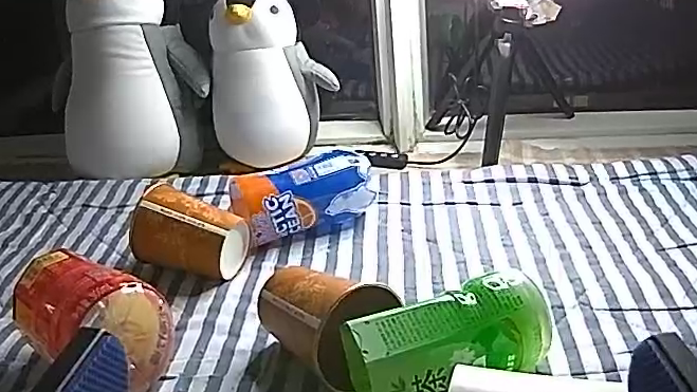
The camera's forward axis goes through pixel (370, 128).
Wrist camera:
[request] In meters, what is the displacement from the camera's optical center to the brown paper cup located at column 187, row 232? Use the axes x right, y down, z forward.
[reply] [-0.155, 0.066, 0.524]
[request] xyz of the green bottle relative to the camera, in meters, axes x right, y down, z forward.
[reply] [0.071, 0.103, 0.381]
